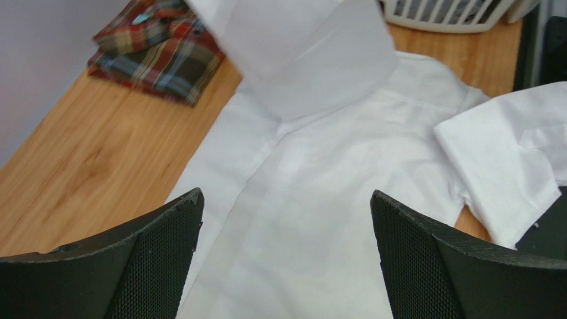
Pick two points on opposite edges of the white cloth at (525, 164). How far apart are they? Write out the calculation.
True span: about 15.3 cm
Edges: (496, 98), (546, 209)
Span in pixels = sqrt((546 - 496)^2 + (209 - 98)^2) = 122 px
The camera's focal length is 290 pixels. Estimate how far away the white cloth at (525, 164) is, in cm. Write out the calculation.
Depth = focal length * true span / span in pixels = 290 * 15.3 / 122 = 36.4 cm
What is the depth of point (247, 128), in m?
0.431
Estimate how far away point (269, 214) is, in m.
0.386
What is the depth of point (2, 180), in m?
0.445
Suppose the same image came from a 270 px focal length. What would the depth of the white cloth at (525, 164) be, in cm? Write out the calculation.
Depth = focal length * true span / span in pixels = 270 * 15.3 / 122 = 33.9 cm
